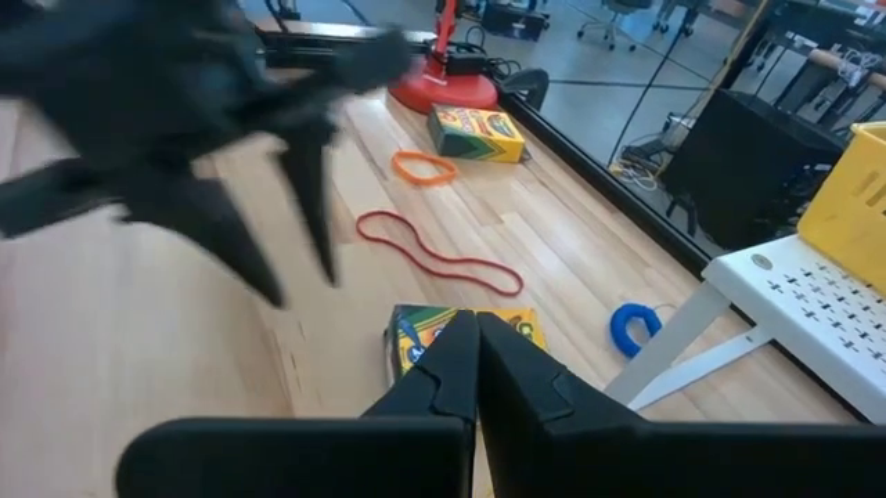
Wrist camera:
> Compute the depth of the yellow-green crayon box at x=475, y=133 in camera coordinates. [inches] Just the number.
19.3
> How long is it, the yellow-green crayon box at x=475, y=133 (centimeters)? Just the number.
10.5
